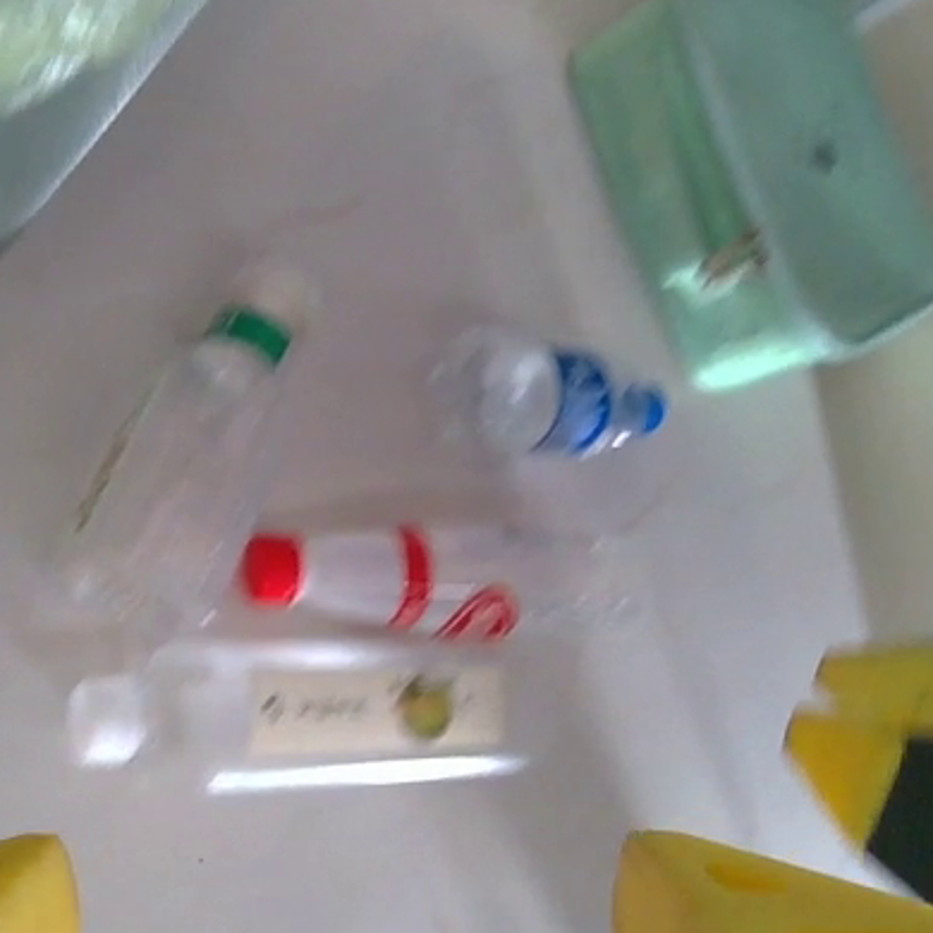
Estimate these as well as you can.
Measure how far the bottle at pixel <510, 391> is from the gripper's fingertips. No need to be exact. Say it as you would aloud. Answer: Fifteen inches.
